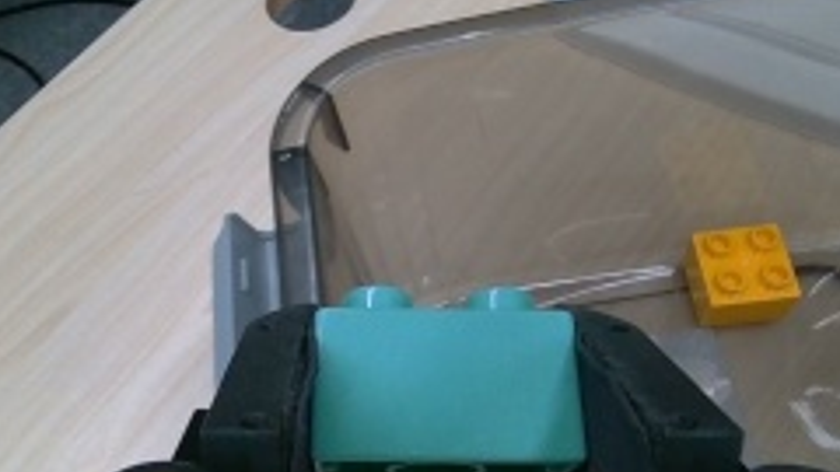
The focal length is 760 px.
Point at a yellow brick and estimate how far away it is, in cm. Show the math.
Pixel: (740, 263)
Edges: (736, 227), (748, 324)
Span in the image = √((748 − 736)² + (324 − 227)²) = 98 px
True span ≈ 3.7 cm
Depth = focal length × true span ÷ span in the image = 760 × 3.7 ÷ 98 = 28.7 cm
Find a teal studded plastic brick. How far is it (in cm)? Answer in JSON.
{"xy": [446, 428], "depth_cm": 9.3}
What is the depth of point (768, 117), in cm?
24.5
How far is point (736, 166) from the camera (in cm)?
26.4
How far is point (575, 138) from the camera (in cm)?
24.4
